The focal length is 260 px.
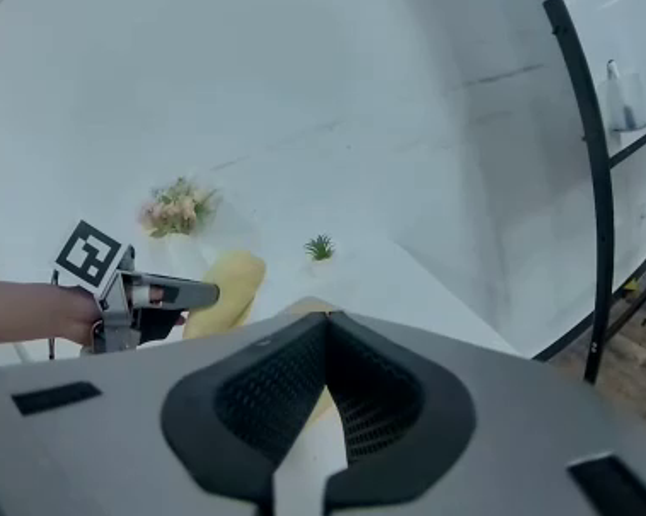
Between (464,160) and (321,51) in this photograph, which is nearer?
(321,51)

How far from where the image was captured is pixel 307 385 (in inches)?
4.23

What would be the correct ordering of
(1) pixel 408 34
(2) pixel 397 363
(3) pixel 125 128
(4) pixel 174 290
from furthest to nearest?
(3) pixel 125 128 > (1) pixel 408 34 > (4) pixel 174 290 > (2) pixel 397 363

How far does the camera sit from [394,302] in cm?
41.0

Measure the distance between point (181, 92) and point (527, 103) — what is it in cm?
98.1

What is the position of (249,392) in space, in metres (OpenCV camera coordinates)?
(-0.022, 0.042, 0.078)

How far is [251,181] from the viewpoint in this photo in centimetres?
58.6

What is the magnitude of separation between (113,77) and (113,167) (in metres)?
0.255

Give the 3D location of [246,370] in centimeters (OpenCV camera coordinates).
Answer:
(-2.2, 3.4, 7.5)

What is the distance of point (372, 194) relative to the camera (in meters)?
0.611

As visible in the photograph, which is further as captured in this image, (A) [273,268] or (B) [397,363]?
(A) [273,268]

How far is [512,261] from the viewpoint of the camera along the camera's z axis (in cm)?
70.3

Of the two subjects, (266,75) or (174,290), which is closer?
(174,290)

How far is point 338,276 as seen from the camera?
56.5 cm

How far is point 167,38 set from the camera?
1.468 feet

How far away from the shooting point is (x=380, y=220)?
2.080 feet

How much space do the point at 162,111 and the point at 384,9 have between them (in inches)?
25.21

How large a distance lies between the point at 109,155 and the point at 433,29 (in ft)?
3.129

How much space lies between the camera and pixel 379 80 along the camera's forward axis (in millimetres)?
514

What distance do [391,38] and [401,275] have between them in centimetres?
57.4

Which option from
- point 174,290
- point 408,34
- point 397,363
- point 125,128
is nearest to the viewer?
point 397,363

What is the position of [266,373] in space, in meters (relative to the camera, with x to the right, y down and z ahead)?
(-0.018, 0.038, 0.084)

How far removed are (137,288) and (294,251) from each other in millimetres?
416
